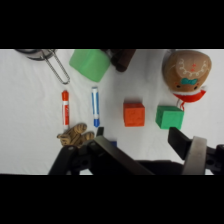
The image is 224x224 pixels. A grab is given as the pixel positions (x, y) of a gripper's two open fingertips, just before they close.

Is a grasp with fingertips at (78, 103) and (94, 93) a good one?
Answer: No

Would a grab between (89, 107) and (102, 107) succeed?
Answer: Yes

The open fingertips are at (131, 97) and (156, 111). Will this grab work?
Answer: No

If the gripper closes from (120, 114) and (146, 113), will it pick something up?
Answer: Yes

